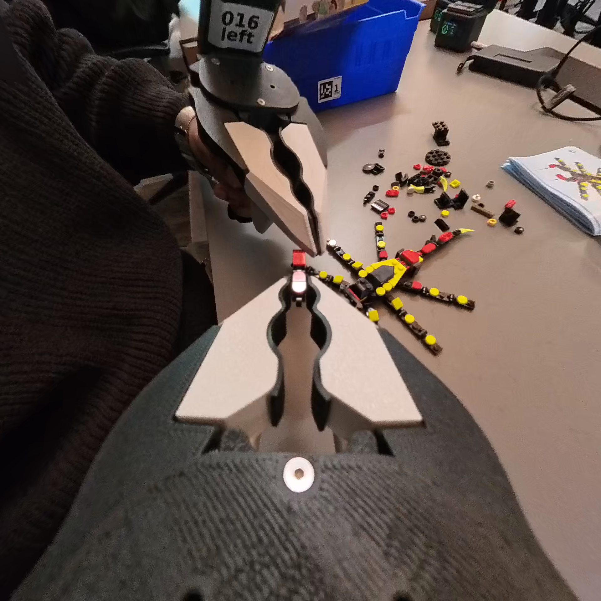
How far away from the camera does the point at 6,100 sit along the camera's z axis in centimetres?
16.7

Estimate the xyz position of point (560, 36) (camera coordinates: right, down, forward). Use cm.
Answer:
(52.5, -53.5, 51.0)

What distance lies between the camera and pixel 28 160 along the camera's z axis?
6.97 inches

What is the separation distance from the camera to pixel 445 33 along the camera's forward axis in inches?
20.03

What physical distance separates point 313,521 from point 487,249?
30.8 cm

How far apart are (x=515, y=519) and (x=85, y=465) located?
0.22 meters

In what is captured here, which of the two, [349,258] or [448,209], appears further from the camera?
[448,209]

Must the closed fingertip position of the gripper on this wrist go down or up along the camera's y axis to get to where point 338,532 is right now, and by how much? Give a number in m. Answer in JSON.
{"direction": "down", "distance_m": 0.054}

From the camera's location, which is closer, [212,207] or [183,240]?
[212,207]

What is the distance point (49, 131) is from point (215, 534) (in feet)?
0.90

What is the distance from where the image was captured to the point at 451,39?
0.51 meters

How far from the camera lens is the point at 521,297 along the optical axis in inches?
9.22

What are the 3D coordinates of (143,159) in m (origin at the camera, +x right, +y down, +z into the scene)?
(-0.176, -0.159, 0.284)

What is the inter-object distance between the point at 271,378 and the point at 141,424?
0.03 metres

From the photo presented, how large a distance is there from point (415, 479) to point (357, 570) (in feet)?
0.06

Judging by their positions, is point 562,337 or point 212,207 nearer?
point 562,337

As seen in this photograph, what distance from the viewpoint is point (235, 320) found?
9.8 cm

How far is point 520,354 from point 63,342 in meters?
0.34

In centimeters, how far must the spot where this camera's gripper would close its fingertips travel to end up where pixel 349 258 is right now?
12.6

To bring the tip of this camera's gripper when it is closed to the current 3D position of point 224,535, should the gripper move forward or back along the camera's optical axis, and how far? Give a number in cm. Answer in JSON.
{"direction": "back", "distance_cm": 11.0}

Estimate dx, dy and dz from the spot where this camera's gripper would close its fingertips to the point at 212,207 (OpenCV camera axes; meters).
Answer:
(-0.119, -0.111, 0.186)

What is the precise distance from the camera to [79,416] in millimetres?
165

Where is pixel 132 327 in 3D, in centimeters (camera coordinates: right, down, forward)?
(-13.3, 2.2, 20.1)

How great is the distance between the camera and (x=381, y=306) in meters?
0.24

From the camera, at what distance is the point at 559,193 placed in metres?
0.28

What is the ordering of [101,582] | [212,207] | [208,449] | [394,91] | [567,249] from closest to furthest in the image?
1. [101,582]
2. [208,449]
3. [567,249]
4. [212,207]
5. [394,91]

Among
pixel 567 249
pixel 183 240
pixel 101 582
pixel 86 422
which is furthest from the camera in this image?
pixel 183 240
